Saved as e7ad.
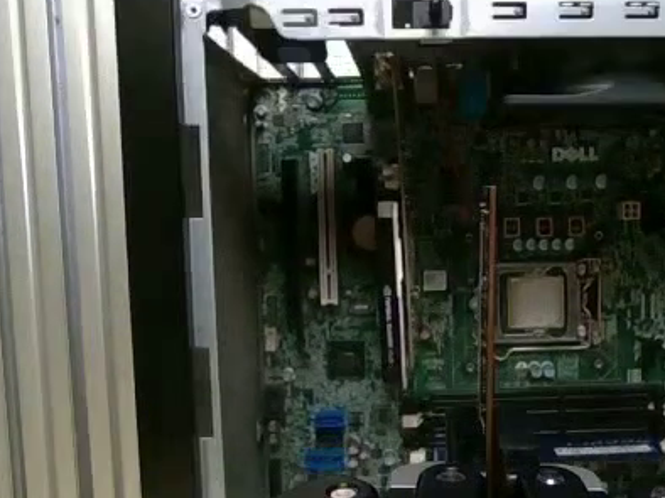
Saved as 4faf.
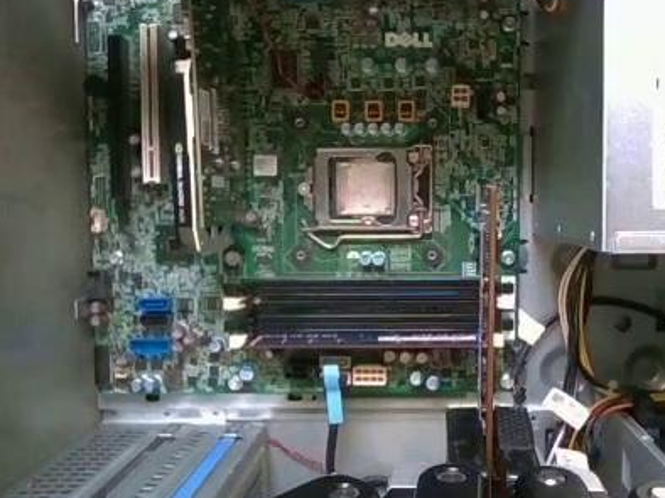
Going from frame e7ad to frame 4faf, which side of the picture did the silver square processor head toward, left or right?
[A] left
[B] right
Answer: [A] left
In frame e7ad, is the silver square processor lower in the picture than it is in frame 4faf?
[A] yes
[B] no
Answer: [A] yes
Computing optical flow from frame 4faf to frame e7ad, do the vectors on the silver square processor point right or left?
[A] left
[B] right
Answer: [B] right
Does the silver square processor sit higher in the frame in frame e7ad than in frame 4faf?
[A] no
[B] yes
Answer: [A] no
